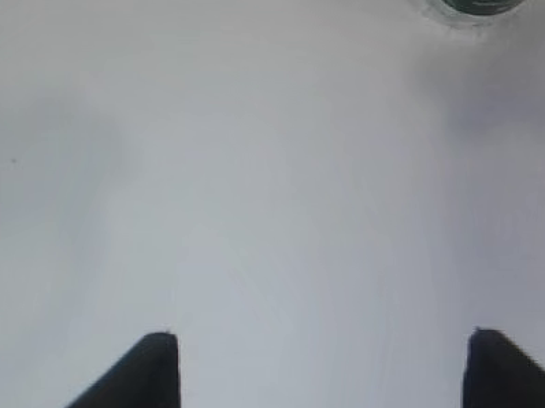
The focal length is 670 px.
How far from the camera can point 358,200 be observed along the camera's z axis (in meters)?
0.359

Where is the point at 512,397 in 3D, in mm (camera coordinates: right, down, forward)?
(34, 27, 93)

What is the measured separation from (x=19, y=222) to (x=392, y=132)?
0.679ft

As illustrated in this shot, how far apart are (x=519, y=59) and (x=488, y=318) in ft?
0.459

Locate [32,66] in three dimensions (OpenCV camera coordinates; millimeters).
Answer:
(-132, -76, 380)

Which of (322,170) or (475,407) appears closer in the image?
(475,407)

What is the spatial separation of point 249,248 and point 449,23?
163 mm

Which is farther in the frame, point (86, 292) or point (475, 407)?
point (86, 292)

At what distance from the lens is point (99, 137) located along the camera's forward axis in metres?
0.374

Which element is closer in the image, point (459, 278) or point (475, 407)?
point (475, 407)

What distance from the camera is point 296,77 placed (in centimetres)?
36.8

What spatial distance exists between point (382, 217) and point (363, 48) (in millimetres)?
93

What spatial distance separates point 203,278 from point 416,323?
116mm

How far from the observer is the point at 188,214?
0.366 m

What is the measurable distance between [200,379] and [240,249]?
0.234 feet

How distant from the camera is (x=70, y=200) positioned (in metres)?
0.372

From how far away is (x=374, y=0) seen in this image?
36.8 centimetres

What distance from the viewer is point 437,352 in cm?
35.0

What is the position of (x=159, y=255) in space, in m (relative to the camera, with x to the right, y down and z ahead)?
(-0.060, 0.028, 0.366)

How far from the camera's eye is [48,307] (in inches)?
14.52

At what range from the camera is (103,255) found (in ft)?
1.209
